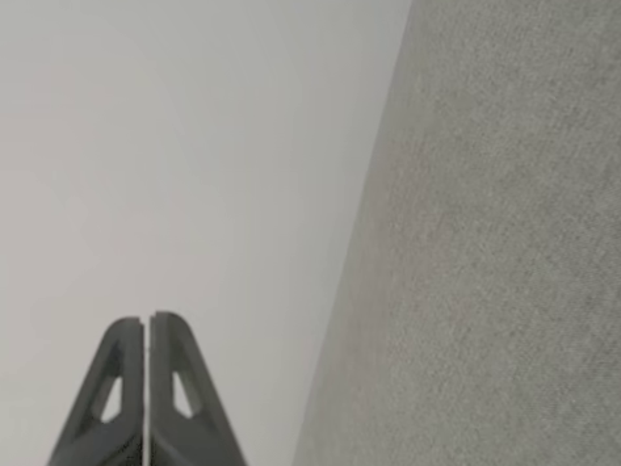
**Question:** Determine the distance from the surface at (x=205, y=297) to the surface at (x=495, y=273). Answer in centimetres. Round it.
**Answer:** 44

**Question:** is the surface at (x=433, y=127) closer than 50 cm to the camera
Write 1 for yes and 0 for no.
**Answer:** 1

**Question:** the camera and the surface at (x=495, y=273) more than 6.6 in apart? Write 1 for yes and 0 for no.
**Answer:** 1

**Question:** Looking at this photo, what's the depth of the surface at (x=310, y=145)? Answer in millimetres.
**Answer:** 610

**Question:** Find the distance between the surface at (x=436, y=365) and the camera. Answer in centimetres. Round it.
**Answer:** 31

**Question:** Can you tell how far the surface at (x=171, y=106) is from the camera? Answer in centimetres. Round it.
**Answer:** 56

